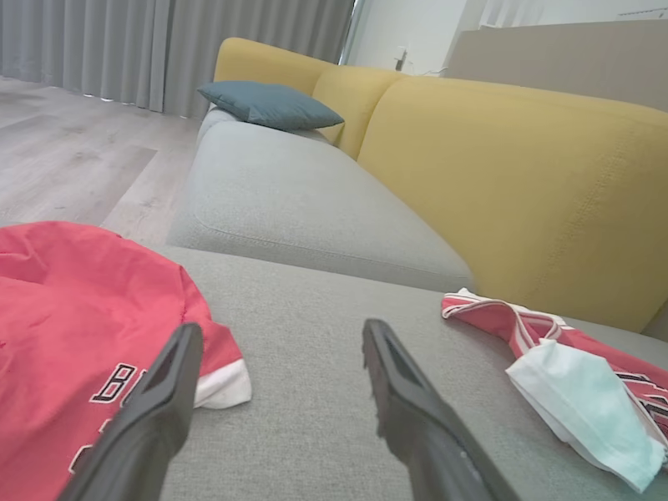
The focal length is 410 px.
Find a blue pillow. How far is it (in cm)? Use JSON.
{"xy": [270, 106], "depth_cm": 160.0}
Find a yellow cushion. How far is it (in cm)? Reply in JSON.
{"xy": [567, 185], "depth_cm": 65.1}
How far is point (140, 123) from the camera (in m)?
2.830
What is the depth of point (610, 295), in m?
0.697
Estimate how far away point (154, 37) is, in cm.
313.2
